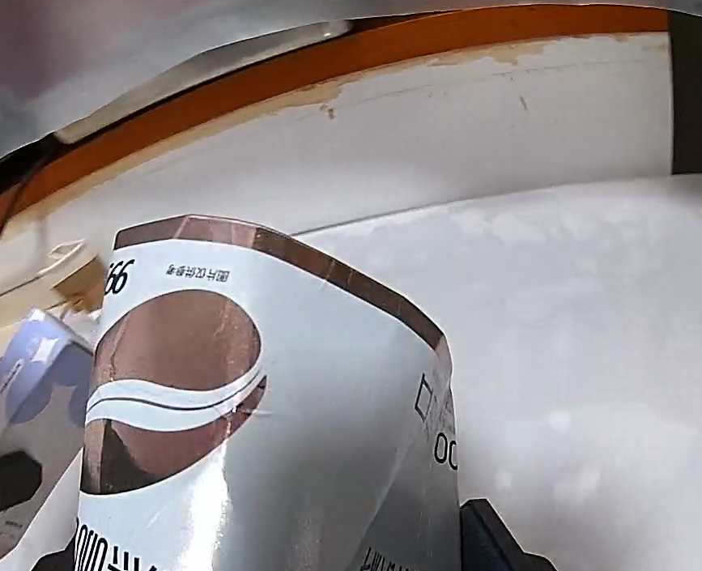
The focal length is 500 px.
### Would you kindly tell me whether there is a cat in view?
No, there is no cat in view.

### Of the two, the torn coffee box at (x=263, y=489) and the spot at (x=536, y=458), which is closest to the camera?
The torn coffee box at (x=263, y=489).

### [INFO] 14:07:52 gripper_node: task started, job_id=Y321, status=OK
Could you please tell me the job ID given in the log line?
The job ID is Y321.

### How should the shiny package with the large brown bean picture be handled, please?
Please grip it gently and keep it steady, so that the packaging isn't crushed and anything inside doesn't spill.

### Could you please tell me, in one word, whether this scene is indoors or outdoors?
Indoors

